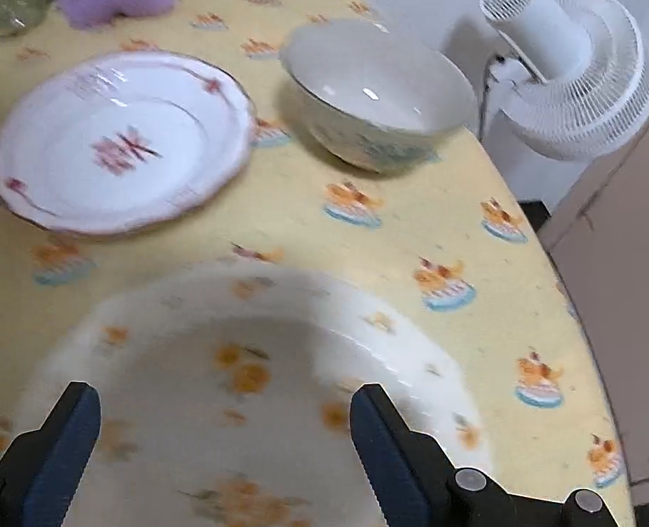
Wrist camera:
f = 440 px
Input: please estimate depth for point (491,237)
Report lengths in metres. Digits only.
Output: 0.295
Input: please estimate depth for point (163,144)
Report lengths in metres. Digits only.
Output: 0.280
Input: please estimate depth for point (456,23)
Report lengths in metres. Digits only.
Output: 0.643
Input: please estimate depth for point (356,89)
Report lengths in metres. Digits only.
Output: 0.308
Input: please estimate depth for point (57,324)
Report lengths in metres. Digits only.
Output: 0.206
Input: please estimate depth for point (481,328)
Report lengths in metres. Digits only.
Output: 0.254
